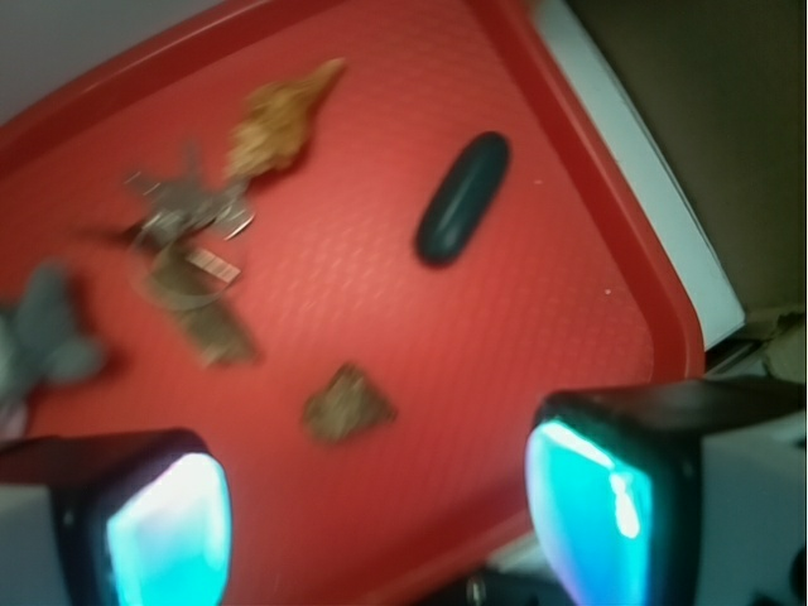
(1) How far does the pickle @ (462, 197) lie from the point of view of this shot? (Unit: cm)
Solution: Its depth is about 21.4 cm.
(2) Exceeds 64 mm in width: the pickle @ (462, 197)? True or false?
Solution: false
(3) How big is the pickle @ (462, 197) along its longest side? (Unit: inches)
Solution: That's around 3.1 in.
